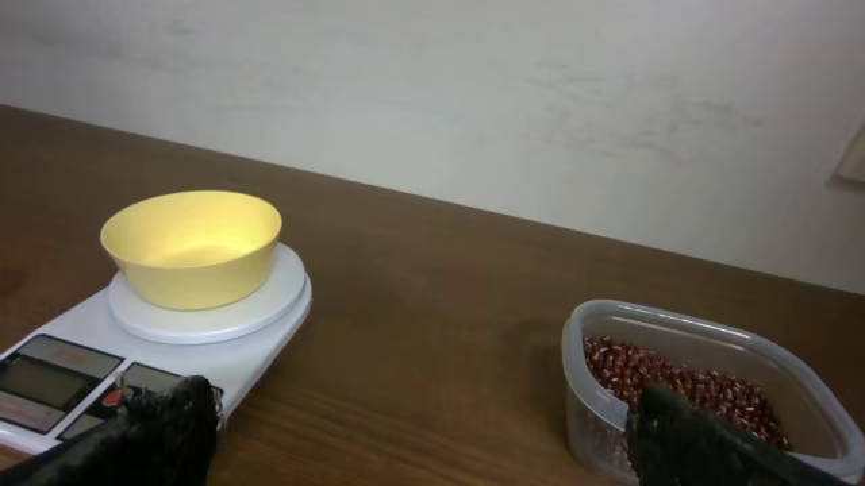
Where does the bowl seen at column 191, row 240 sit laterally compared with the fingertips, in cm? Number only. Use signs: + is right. -20.3
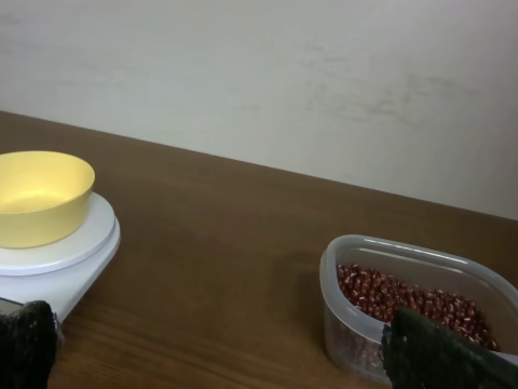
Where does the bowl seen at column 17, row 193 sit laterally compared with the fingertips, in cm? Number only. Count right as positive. -21.6
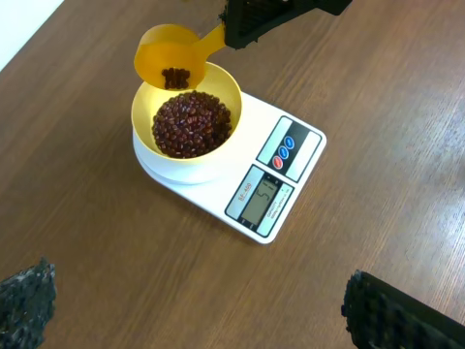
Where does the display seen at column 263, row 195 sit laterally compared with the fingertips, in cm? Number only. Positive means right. +6.7
